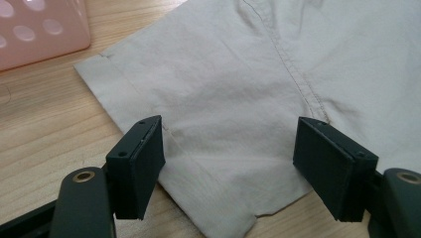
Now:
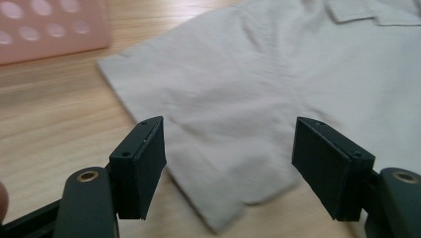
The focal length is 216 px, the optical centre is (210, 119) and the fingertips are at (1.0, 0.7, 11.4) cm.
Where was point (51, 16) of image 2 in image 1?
[15, 18]
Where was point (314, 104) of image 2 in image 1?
[325, 92]
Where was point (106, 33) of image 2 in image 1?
[86, 32]
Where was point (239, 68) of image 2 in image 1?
[235, 57]
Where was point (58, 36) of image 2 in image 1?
[28, 40]
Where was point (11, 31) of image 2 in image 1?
out of view
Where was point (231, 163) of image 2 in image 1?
[234, 171]
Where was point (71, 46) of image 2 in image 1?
[46, 50]
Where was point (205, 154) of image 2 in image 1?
[202, 163]
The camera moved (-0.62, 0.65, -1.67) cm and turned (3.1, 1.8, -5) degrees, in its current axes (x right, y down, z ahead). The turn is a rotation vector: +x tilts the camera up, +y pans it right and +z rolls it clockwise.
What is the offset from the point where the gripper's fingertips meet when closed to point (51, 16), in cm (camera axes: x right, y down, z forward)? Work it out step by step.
In image 1: (15, 18)
Lens distortion: small
With the camera's turn undone = (15, 18) rotated by (-3.1, -1.8, 5) degrees = (17, 13)
Shift in x = 17 - 51 = -34 px
Pixels from centre = 17 - 210 = -193 px
Depth = (focal length * move right - pixels from centre * move ahead) / shift = (216 * (-0.62) - (-193) * (-1.67)) / (-34) = (-133.92 - 322.31) / (-34) = -456.23 / (-34) = 13.4 cm
Right of the camera: about -10.0 cm
Down from the camera: about -6.5 cm
Offset = (right, down, depth) - fingertips = (-10.0, -6.5, 13.4) - (1.0, 0.7, 11.4) = (-11.0, -7.2, 2.0) cm
Between the fingers? no
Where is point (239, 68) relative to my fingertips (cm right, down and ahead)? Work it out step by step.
In image 1: (235, 57)
Lens distortion: small
With the camera's turn undone = (235, 57) rotated by (-3.1, -1.8, 5) degrees = (233, 72)
Shift in x = 233 - 239 = -6 px, too small to triangulate
Depth: about 16.0 cm
Right of the camera = (x - centre x) * depth / focal length = (239 - 210) * 16.0 / 216 = 2.1 cm
Down from the camera = (y - centre y) * depth / focal length = (68 - 119) * 16.0 / 216 = -3.8 cm
Offset = (right, down, depth) - fingertips = (2.1, -3.8, 16.0) - (1.0, 0.7, 11.4) = (1.1, -4.5, 4.6) cm
Between the fingers? no
